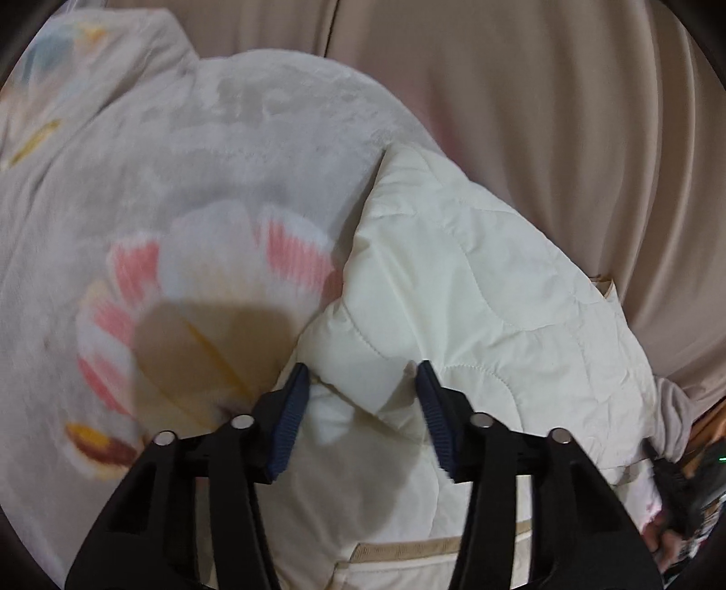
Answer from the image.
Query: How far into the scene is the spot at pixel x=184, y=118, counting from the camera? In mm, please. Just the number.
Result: 166
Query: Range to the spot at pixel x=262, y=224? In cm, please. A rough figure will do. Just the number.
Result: 17
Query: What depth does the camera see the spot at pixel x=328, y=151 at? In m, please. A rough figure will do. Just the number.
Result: 0.20
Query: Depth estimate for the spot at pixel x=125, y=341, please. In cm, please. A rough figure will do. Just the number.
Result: 11
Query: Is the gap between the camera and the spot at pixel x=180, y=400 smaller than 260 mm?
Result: yes
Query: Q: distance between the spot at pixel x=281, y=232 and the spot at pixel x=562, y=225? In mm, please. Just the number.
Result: 333
